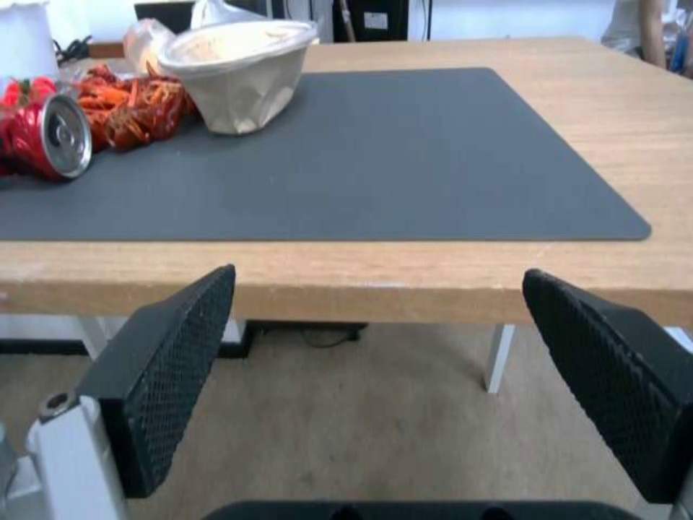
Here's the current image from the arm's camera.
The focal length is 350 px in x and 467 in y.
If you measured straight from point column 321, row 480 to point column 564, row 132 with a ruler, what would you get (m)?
0.80 meters.
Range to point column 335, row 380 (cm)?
110 centimeters.
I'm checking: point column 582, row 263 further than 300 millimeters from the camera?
No.
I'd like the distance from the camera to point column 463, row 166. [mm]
305 millimeters.
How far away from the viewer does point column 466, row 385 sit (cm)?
107 centimeters.
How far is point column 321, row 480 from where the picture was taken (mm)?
892 millimeters.
